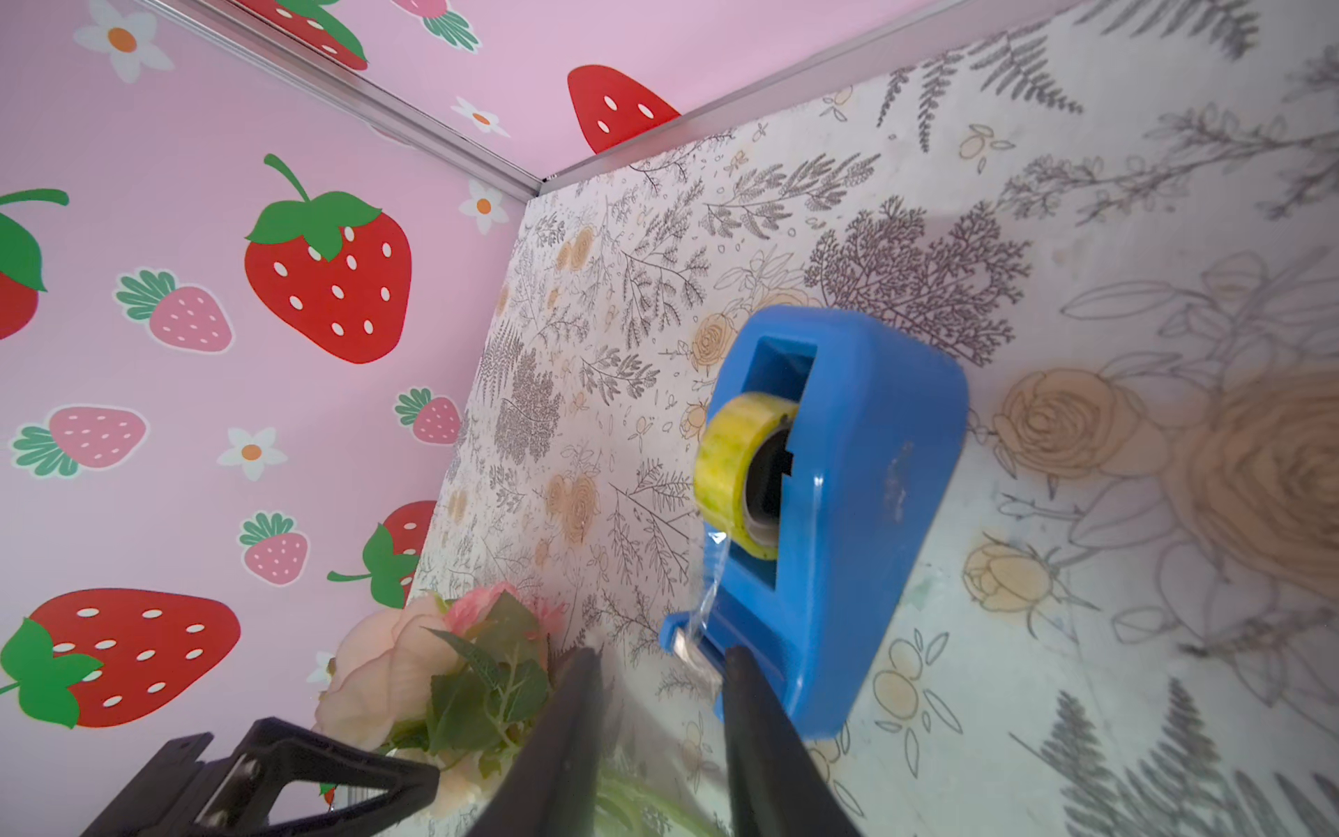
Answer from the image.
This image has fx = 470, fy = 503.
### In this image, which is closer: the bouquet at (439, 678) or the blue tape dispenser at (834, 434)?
blue tape dispenser

